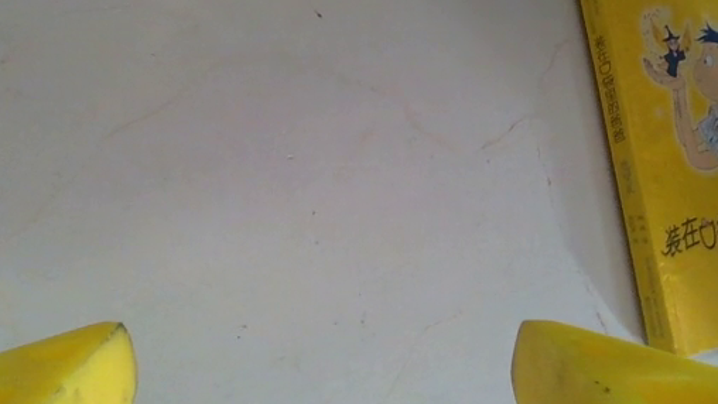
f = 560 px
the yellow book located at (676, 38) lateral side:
Right
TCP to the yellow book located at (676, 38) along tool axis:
0.25 m
